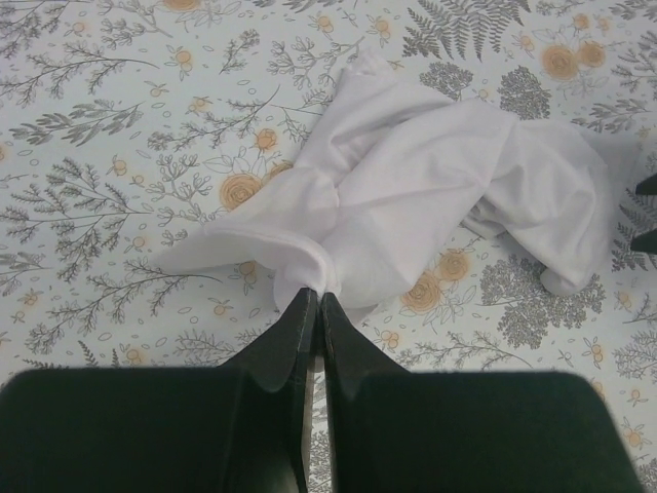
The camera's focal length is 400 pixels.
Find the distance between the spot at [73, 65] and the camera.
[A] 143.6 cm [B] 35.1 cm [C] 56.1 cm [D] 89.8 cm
B
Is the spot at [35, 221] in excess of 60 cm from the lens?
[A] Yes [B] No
B
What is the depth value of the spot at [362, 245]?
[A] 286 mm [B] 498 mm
A
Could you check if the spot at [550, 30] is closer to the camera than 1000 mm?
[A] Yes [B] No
A
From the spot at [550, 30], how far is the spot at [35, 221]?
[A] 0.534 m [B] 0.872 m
A
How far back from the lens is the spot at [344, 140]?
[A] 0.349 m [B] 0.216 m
A
